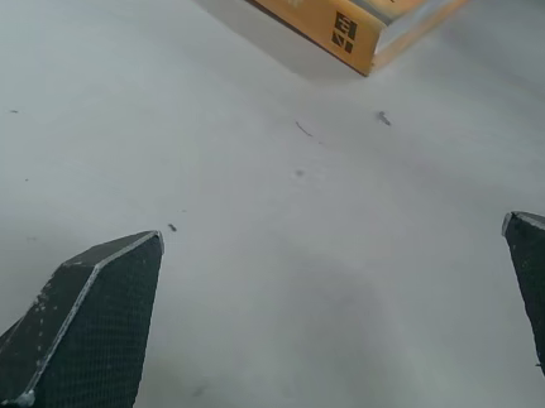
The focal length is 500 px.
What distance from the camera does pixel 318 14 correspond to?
0.225 meters

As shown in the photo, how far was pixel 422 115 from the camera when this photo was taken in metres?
0.215

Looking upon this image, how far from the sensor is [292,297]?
150 millimetres

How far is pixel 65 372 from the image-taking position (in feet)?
0.205

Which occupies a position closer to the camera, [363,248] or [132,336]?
[132,336]

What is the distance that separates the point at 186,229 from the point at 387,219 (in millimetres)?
68

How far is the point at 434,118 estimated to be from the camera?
215 mm

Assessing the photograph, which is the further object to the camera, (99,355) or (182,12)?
(182,12)

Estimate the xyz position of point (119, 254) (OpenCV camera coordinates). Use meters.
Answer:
(-0.024, 0.008, 0.081)

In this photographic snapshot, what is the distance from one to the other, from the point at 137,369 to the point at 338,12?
0.590 ft

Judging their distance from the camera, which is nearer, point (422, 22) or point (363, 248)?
point (363, 248)

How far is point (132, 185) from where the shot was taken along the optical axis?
16.9 cm

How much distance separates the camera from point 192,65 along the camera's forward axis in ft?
0.692

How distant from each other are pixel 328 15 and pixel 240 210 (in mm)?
107

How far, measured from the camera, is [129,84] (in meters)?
0.198

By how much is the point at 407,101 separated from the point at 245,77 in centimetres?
7.1

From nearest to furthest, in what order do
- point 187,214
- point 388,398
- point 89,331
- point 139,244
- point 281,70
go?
point 89,331 → point 139,244 → point 388,398 → point 187,214 → point 281,70

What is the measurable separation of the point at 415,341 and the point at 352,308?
0.020 metres

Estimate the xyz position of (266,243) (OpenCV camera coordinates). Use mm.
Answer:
(-2, 13, 161)

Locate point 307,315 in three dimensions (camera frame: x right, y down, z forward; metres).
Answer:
(0.010, 0.033, 0.147)

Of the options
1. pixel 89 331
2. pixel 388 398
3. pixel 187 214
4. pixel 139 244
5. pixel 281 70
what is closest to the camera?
pixel 89 331

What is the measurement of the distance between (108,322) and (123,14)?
0.185m

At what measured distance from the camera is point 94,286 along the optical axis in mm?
70
